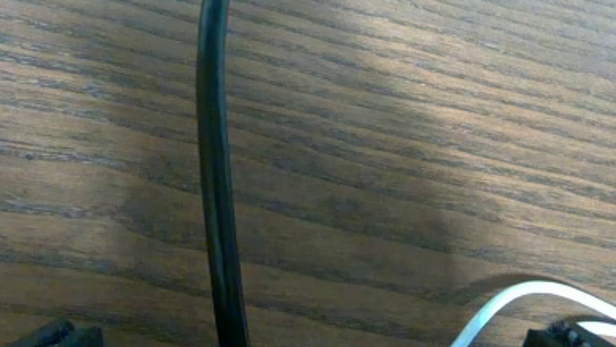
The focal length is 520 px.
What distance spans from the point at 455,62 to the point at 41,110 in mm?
115

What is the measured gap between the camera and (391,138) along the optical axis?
142mm

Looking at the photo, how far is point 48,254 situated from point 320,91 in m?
0.077

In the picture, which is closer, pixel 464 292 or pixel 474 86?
pixel 464 292

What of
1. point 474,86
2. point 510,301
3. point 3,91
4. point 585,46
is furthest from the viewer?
point 585,46

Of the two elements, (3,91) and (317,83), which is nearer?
(3,91)

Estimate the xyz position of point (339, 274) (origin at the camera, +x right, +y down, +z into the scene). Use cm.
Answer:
(0.8, 2.5, 12.5)

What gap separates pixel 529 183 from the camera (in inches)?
5.95

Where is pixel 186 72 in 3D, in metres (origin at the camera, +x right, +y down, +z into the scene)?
(-0.031, -0.026, 0.130)

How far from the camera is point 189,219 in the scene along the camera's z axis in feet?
0.390

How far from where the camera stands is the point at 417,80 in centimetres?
15.1

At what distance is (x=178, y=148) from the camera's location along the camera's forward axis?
12.4 cm

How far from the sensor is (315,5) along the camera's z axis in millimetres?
149

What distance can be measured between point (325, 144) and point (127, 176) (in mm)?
50

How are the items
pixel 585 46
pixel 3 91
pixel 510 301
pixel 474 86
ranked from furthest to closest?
pixel 585 46, pixel 474 86, pixel 510 301, pixel 3 91

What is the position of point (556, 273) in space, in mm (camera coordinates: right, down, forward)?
(70, 28, 144)

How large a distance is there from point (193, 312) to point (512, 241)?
0.088 metres

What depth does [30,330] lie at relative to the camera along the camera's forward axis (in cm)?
10.3

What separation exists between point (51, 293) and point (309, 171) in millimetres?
64

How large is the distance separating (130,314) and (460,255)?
8.3 cm

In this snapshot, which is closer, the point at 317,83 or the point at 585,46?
the point at 317,83

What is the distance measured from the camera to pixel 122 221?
0.376 feet

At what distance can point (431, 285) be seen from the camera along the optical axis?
13.1 cm
